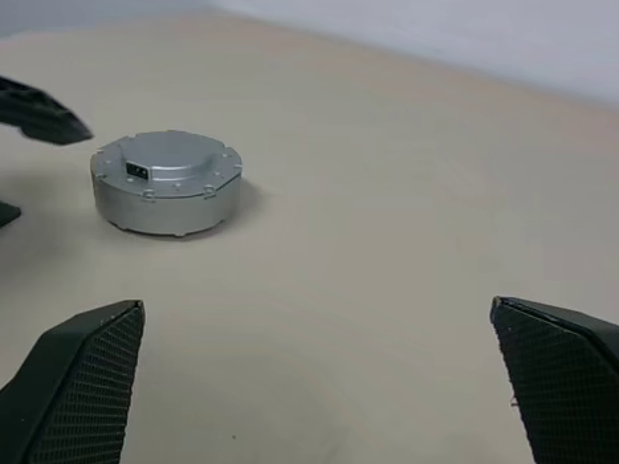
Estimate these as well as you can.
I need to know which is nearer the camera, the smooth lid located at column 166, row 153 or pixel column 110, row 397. Looks like pixel column 110, row 397.
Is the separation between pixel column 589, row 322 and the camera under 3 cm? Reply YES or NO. NO.
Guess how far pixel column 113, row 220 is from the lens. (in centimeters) It's roughly 30.1 cm from the lens.
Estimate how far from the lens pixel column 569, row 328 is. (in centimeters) Looks like 8.3 cm.
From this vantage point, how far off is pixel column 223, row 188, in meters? It's about 0.309 m away.
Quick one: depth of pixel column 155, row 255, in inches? The camera is 11.2 in from pixel column 155, row 255.
